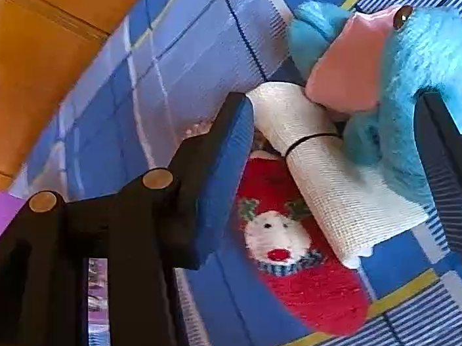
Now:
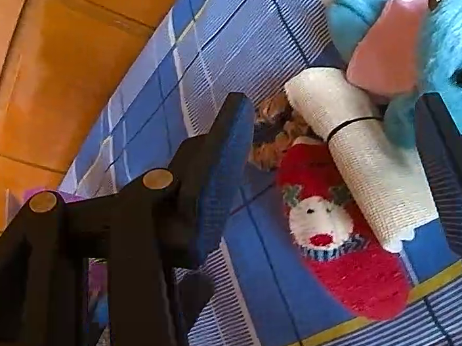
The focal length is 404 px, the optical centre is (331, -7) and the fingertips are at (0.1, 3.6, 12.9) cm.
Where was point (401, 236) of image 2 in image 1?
[360, 253]
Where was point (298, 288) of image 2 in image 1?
[255, 302]
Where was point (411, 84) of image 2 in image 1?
[373, 101]
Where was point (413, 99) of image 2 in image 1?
[373, 116]
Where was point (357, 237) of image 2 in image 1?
[314, 253]
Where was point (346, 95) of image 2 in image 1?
[304, 110]
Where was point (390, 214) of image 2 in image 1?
[349, 230]
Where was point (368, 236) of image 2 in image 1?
[326, 252]
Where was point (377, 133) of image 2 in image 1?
[334, 150]
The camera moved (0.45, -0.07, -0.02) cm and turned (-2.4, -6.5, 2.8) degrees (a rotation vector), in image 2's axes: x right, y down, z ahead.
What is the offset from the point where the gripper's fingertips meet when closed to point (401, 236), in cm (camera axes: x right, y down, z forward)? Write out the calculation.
Same point in image 1: (360, 253)
Lens distortion: too large to triangulate
Depth ≈ 15.1 cm
Right of the camera ≈ 3.0 cm
Down from the camera ≈ 10.6 cm
Offset = (right, down, depth) - fingertips = (3.0, 10.6, 15.1) - (0.1, 3.6, 12.9) = (2.9, 7.0, 2.2) cm
Between the fingers? no
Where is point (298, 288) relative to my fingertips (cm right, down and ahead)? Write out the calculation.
Same point in image 1: (255, 302)
Lens distortion: too large to triangulate
Depth ≈ 20.0 cm
Right of the camera ≈ -2.0 cm
Down from the camera ≈ 18.2 cm
Offset = (right, down, depth) - fingertips = (-2.0, 18.2, 20.0) - (0.1, 3.6, 12.9) = (-2.1, 14.6, 7.1) cm
Between the fingers? no
